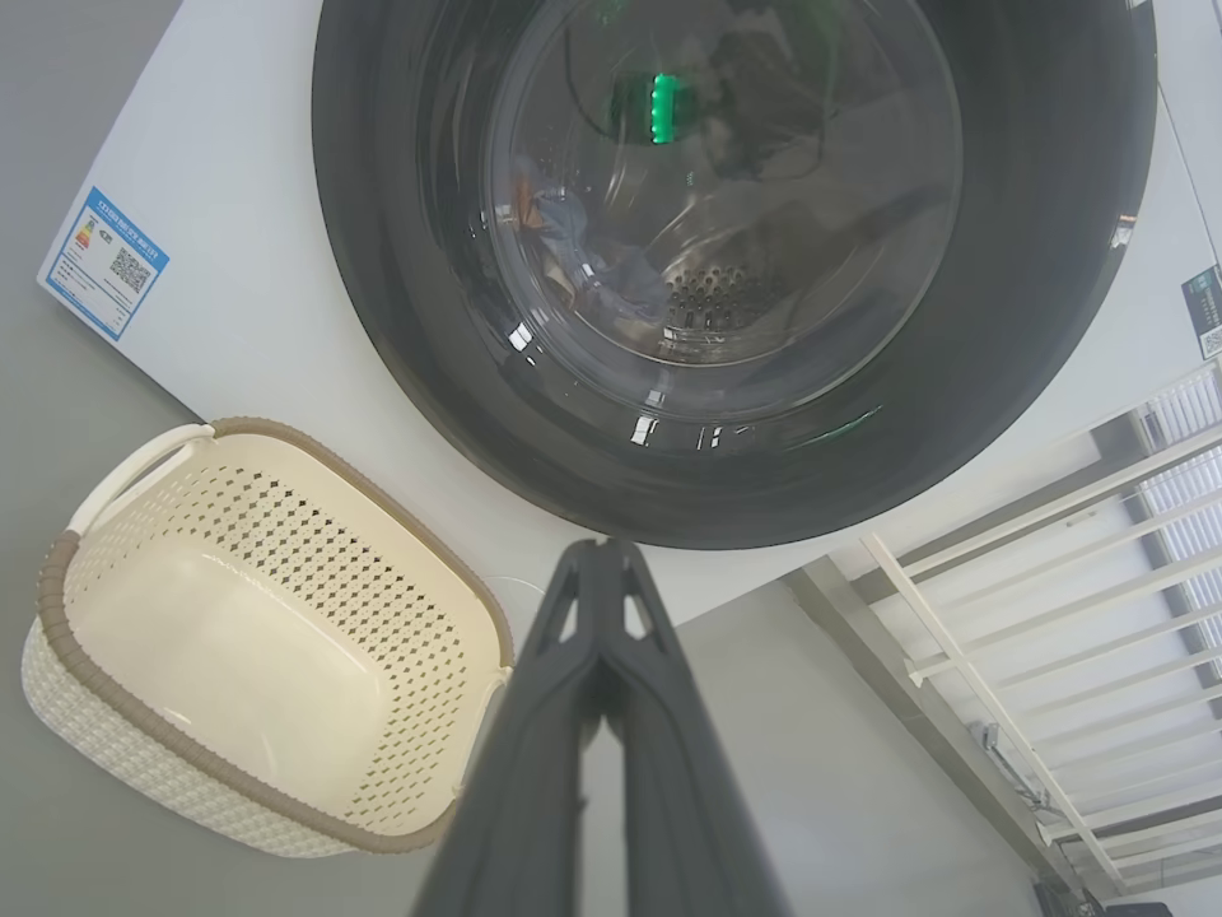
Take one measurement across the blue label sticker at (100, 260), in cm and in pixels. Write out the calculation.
True size ≈ 6.8 cm
Edge pixels: (68, 233), (144, 296)
Size in pixels = sqrt((144 - 68)^2 + (296 - 233)^2) = 99 px
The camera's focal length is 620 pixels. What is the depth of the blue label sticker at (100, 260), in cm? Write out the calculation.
Distance from the camera = focal length * true size / size in pixels = 620 * 6.8 / 99 = 42.6 cm
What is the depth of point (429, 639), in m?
0.550
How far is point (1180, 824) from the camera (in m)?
2.087
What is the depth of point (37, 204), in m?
0.519
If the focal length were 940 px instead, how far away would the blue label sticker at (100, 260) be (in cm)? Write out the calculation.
Distance from the camera = focal length * true size / size in pixels = 940 * 6.8 / 99 = 64.6 cm
